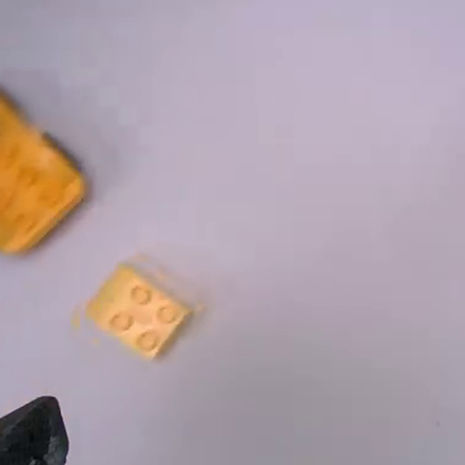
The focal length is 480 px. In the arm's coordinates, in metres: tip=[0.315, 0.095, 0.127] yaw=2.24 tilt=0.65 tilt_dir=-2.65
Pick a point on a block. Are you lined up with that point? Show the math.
Block: pixel (130, 307)
Where the gripper would land, going straight down: (260, 367)
Offset right in the picture ~ -0.064 m
Offset up in the picture ~ 0.030 m
Picture right, in the arm's axes = (cos(yaw), sin(yaw)) = (cos(2.24), sin(2.24)) = (-0.620, 0.784)
Picture up, in the arm's axes = (-sin(yaw), cos(yaw)) = (-0.784, -0.620)
Move = offset right * picture right + offset up * picture up = -0.064 * (-0.620, 0.784) + 0.030 * (-0.784, -0.620) = (0.016, -0.069) m
New position = tip + move = (0.315, 0.095) + (0.016, -0.069) = (0.331, 0.026) m
Length of the move = sqrt(0.016**2 + (-0.069)**2) = 0.071 m
Lined up (within 0.02 m)? 0.071 >= 0.02, so no
